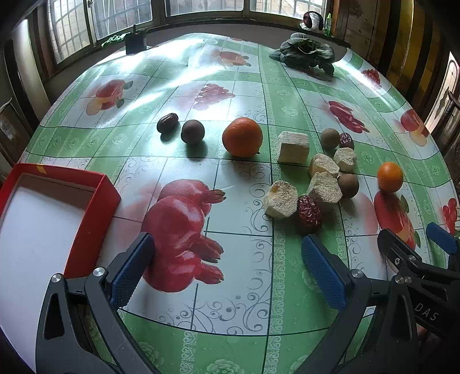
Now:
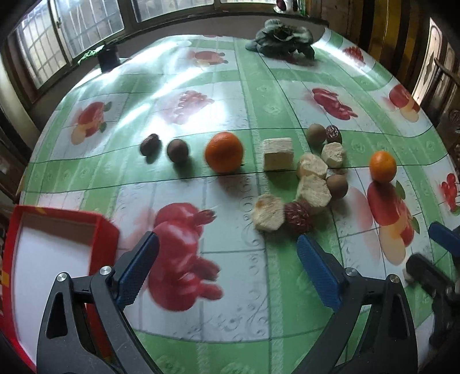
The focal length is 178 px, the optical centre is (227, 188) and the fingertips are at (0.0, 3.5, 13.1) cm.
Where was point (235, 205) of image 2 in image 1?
[246, 189]
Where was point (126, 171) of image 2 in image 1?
[137, 144]
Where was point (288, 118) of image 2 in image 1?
[304, 121]
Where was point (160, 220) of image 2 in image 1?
[166, 194]
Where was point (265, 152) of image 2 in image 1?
[283, 142]
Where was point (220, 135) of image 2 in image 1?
[242, 119]
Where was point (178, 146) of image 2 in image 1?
[196, 126]
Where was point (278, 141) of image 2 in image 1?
[296, 135]
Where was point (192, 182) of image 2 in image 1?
[204, 162]
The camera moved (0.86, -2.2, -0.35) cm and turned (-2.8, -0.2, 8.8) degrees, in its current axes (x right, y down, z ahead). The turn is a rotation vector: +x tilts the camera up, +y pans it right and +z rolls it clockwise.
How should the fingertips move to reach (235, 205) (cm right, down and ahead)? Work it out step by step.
In image 1: (246, 189)
Lens distortion: small
Without the rotation = (246, 189) rotated by (2.8, 0.2, -8.8) degrees = (246, 177)
Parallax in y = 177 - 205 = -28 px
Pixels from centre = 177 - 188 = -11 px
Depth = (focal length · move down - pixels from centre · move ahead) / parallax = (178 · (-2.2) - (-11) · (-0.35)) / (-28) = (-391.6 - 3.85) / (-28) = -395.45 / (-28) = 14.1 cm
Right of the camera = (x - centre x) · depth / focal length = (235 - 227) · 14.1 / 178 = 0.6 cm
Down from the camera = (y - centre y) · depth / focal length = (205 - 188) · 14.1 / 178 = 1.3 cm
From the fingertips = (right, down, depth) - fingertips = (0.6, 1.3, 14.1) - (0.0, 3.5, 13.1) = (0.6, -2.2, 1.0) cm
If I closed now, would that point be between the fingertips? no
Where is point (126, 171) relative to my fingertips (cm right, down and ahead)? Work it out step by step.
In image 1: (137, 144)
Lens distortion: large, but it mostly cancels out here
Without the rotation = (137, 144) rotated by (2.8, 0.2, -8.8) degrees = (130, 149)
Parallax in y = 149 - 171 = -22 px
Pixels from centre = 149 - 188 = -39 px
Depth = (focal length · move down - pixels from centre · move ahead) / parallax = (178 · (-2.2) - (-39) · (-0.35)) / (-22) = (-391.6 - 13.65) / (-22) = -405.25 / (-22) = 18.4 cm
Right of the camera ≈ -12.0 cm
Down from the camera ≈ -2.0 cm
From the fingertips = (right, down, depth) - fingertips = (-12.0, -2.0, 18.4) - (0.0, 3.5, 13.1) = (-12.0, -5.5, 5.3) cm
If I closed now, would that point be between the fingertips? no
